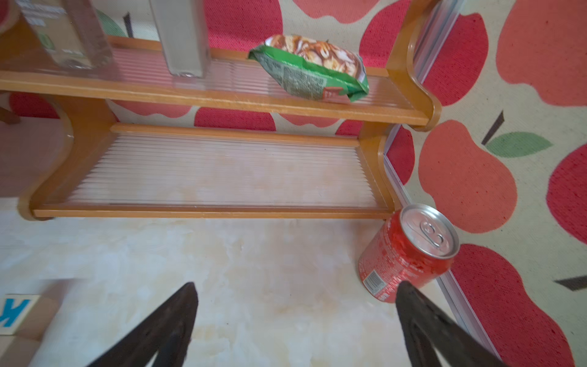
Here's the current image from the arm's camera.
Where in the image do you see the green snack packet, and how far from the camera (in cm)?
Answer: (311, 73), 20.0 centimetres
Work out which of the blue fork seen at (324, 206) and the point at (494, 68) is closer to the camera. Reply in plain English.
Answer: The camera can't see the blue fork from here.
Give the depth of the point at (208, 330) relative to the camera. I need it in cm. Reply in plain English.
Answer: The camera sees the point at (208, 330) at a depth of 21.6 centimetres.
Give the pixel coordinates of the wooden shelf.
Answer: (222, 98)
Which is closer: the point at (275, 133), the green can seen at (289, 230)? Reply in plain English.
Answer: I can't spot any green can.
